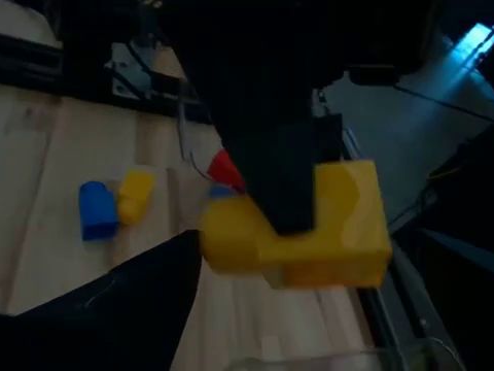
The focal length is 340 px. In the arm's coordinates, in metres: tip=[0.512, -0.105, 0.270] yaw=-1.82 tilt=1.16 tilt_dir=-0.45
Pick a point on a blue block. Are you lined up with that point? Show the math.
Blue block: at (98, 210)
Going straight down, the gripper lands at: (313, 243)
Offset right in the image ≈ -0.109 m
Offset up in the image ≈ 0.154 m
Image right, in the arm's axes = (cos(yaw), sin(yaw)) = (cos(-1.82), sin(-1.82)) = (-0.247, -0.969)
Image up, in the arm's axes = (-sin(yaw), cos(yaw)) = (0.969, -0.247)
Move = offset right × image right + offset up × image up = -0.109 × (-0.247, -0.969) + 0.154 × (0.969, -0.247) = (0.176, 0.068) m
Goal = tip + move = (0.512, -0.105) + (0.176, 0.068) = (0.688, -0.037) m
Distance to move = √(0.176² + 0.068²) = 0.189 m
Lined up (within 0.02 m)? 0.189 ≥ 0.02, so no
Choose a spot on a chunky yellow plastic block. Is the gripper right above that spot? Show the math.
Chunky yellow plastic block: at (137, 186)
Going straight down, the gripper lands at: (313, 243)
Offset right in the image ≈ -0.083 m
Offset up in the image ≈ 0.201 m
Image right, in the arm's axes = (cos(yaw), sin(yaw)) = (cos(-1.82), sin(-1.82)) = (-0.247, -0.969)
Image up, in the arm's axes = (-sin(yaw), cos(yaw)) = (0.969, -0.247)
Move = offset right × image right + offset up × image up = -0.083 × (-0.247, -0.969) + 0.201 × (0.969, -0.247) = (0.215, 0.031) m
Goal = tip + move = (0.512, -0.105) + (0.215, 0.031) = (0.727, -0.074) m
Distance to move = √(0.215² + 0.031²) = 0.217 m
Lined up (within 0.02 m)? 0.217 ≥ 0.02, so no
